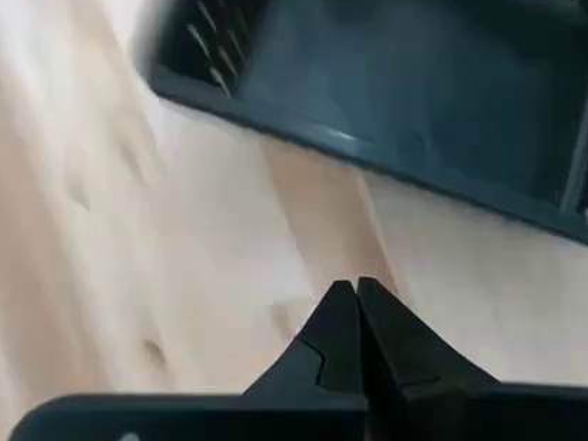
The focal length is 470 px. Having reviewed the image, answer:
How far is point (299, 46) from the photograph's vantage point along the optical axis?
189mm

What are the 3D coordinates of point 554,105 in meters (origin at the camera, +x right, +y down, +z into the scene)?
(0.108, -0.048, 0.188)

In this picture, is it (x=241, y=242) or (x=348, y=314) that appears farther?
(x=241, y=242)

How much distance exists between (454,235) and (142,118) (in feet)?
0.483

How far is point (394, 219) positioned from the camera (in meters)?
0.209

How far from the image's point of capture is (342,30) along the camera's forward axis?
190mm

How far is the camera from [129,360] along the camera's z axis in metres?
0.199

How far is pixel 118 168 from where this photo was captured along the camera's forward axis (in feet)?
0.682

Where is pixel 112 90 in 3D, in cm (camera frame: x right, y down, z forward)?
(-8.2, -5.9, 21.2)

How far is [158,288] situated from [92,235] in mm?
37

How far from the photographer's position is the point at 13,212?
0.202 m

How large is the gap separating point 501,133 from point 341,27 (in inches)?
3.10

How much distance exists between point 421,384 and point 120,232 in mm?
173

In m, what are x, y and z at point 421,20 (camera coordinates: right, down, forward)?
(0.053, -0.083, 0.191)

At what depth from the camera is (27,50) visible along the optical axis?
210 millimetres

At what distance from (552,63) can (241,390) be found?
0.626ft

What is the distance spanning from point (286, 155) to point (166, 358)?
105 mm

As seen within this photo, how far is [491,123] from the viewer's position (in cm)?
18.8

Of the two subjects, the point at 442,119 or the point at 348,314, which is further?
the point at 442,119

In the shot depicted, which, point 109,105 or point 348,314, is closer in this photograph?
point 348,314

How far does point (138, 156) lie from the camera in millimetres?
209
